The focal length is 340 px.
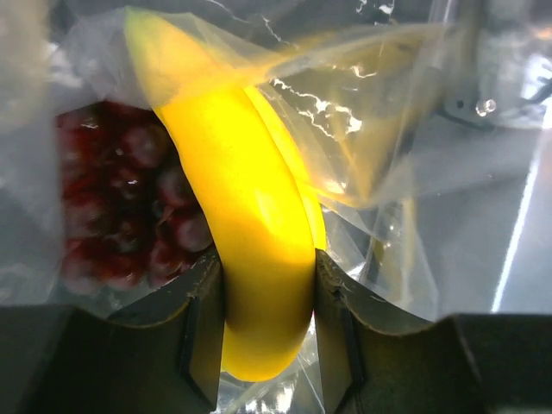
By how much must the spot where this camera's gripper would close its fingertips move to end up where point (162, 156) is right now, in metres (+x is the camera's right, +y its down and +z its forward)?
(-0.059, -0.048, 0.030)

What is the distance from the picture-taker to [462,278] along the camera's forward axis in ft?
0.921

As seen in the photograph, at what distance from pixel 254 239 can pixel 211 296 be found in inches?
0.94

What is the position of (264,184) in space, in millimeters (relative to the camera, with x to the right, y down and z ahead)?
(-4, -9, 113)

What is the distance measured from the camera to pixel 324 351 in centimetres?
10.1

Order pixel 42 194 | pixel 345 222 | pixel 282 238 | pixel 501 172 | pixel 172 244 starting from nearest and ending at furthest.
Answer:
pixel 282 238 < pixel 172 244 < pixel 42 194 < pixel 345 222 < pixel 501 172

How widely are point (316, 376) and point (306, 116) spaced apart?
19.7cm

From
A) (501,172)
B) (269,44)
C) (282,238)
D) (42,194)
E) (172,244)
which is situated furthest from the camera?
(501,172)

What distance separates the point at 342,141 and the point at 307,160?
3.1 centimetres

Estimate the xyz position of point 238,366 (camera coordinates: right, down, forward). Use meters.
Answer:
(-0.015, 0.059, 0.126)

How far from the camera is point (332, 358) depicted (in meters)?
0.087

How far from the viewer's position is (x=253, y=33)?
0.215 meters

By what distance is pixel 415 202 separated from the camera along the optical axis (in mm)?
262

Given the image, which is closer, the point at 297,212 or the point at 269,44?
the point at 297,212

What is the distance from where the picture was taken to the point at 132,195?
18.0 cm

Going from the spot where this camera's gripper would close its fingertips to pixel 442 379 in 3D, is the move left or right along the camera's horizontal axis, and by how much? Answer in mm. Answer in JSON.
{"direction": "right", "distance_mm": 21}

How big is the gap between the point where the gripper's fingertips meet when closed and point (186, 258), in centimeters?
4.9

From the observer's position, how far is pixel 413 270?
10.54 inches

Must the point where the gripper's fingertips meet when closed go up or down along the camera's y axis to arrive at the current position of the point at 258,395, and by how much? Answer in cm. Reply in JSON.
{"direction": "down", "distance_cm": 11.8}

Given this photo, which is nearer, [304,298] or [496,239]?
[304,298]

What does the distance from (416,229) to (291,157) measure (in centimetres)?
16.5

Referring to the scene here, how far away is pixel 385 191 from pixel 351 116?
62mm

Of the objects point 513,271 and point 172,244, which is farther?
point 513,271

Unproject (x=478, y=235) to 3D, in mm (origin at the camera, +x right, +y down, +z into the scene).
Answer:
(169, 21, 280)

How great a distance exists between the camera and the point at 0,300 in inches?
7.68

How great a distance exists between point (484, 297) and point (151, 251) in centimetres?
27.6

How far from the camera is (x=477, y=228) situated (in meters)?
0.279
